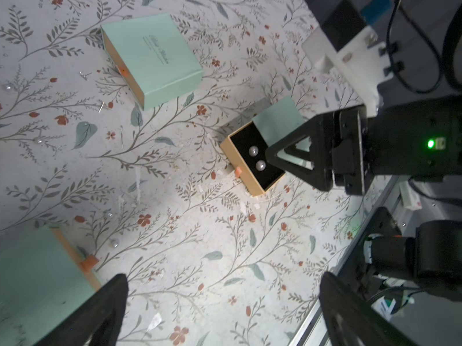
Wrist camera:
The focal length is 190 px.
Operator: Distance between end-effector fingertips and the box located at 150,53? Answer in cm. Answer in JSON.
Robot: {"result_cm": 24.9}
